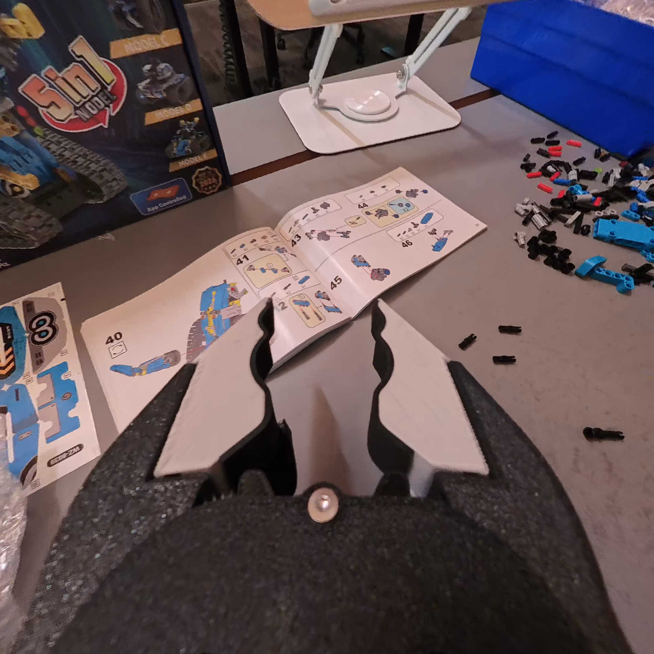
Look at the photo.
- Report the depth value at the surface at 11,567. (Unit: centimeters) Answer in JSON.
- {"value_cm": 13.6}
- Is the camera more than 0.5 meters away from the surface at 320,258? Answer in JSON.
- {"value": false}
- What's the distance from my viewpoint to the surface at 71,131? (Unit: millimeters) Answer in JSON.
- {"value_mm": 202}
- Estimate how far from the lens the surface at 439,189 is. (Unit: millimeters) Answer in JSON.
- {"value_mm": 313}
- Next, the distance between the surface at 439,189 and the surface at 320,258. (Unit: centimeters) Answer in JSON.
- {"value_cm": 17.6}
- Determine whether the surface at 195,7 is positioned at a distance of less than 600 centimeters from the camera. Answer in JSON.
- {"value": true}
